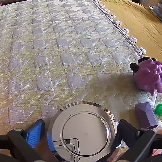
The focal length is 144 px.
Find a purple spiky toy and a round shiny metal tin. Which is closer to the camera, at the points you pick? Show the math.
Purple spiky toy: pixel (152, 75), depth ~ 17.2 cm
Round shiny metal tin: pixel (83, 130), depth ~ 13.0 cm
Comparison: 13.0 < 17.2
Closer: round shiny metal tin
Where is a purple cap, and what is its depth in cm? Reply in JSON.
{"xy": [145, 114], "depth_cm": 16.3}
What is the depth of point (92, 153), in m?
0.12
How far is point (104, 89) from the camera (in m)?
0.20
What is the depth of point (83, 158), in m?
0.12
